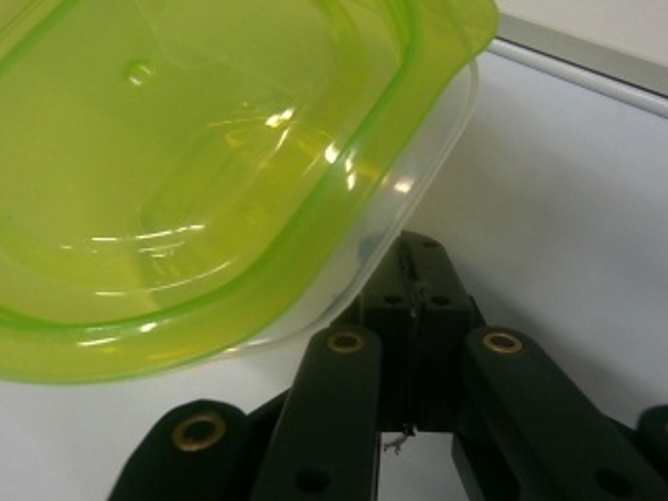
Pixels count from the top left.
The difference in camera distance, the surface at (358, 44) minus the surface at (547, 247), is 3.3cm.
The camera sees the surface at (205, 243) at a depth of 11.6cm.
The image puts the green-lidded tub seen at (182, 165) at a depth of 13.5cm.
